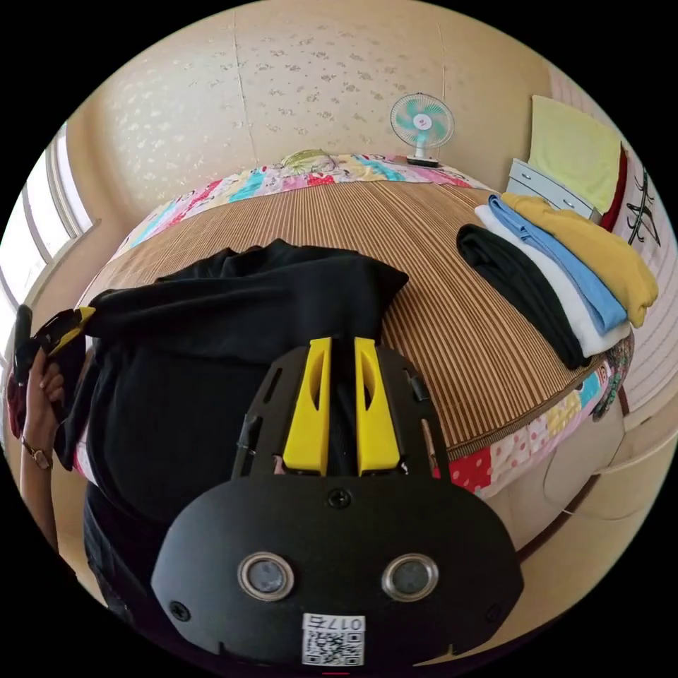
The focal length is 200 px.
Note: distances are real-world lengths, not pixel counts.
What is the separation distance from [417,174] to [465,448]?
122.3 cm

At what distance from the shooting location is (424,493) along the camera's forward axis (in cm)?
4.4

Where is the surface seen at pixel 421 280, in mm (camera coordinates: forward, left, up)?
(325, -149, 115)

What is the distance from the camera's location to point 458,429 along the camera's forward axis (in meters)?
0.190

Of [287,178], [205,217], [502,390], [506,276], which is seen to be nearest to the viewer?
[502,390]

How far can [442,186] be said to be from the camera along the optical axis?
65.0 cm

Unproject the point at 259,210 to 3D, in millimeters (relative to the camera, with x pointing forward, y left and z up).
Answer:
(573, 279, 477)

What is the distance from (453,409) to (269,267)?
364mm

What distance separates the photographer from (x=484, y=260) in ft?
1.077

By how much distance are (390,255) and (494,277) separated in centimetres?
22.5

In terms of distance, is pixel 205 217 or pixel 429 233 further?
pixel 205 217

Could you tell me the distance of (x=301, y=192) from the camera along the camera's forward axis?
0.645 m

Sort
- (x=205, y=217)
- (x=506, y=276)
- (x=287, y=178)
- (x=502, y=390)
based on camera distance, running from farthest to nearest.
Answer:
(x=287, y=178), (x=205, y=217), (x=506, y=276), (x=502, y=390)

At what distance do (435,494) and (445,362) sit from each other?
225 millimetres

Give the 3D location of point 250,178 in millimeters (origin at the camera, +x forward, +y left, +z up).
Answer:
(948, 579, 1095)

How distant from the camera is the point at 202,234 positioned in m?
0.516

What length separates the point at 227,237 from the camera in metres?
0.476

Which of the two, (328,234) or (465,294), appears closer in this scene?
(465,294)

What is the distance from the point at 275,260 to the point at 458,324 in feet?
1.102

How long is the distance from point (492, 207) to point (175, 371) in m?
0.696

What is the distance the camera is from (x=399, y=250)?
0.377m

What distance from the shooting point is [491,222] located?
0.307 metres

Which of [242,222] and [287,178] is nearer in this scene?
[242,222]
